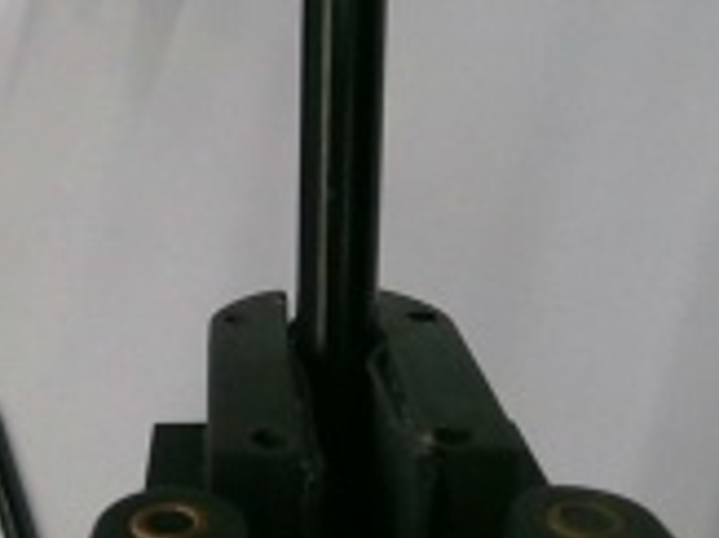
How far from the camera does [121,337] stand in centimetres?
23.8

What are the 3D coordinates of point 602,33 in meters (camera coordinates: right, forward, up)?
(0.047, 0.200, 0.046)

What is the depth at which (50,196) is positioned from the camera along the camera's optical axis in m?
0.269

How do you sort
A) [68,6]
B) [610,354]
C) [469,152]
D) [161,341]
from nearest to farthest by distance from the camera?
[610,354]
[469,152]
[161,341]
[68,6]

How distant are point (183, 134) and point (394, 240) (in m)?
0.074

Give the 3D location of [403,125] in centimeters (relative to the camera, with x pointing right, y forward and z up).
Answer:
(0.9, 21.6, 3.1)

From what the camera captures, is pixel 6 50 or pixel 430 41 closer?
pixel 430 41

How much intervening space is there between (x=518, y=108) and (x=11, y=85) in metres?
0.170

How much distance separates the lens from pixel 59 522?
229mm

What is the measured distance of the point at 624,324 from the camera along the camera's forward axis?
0.179 meters

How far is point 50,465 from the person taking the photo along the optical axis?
23.6cm

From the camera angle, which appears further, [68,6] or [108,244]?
[68,6]

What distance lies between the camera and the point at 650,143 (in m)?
0.188

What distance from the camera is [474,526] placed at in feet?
0.250

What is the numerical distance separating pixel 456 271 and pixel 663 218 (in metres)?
0.040

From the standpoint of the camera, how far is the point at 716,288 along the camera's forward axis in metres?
0.174

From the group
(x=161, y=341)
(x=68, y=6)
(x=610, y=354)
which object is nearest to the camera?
(x=610, y=354)

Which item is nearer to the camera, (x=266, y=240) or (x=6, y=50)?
(x=266, y=240)

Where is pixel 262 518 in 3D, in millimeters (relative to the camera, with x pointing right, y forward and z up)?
(-8, 74, -19)

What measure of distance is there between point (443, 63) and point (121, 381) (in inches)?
4.23

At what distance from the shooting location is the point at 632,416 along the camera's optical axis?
173mm

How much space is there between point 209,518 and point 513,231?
5.30 inches

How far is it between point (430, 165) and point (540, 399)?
0.186ft
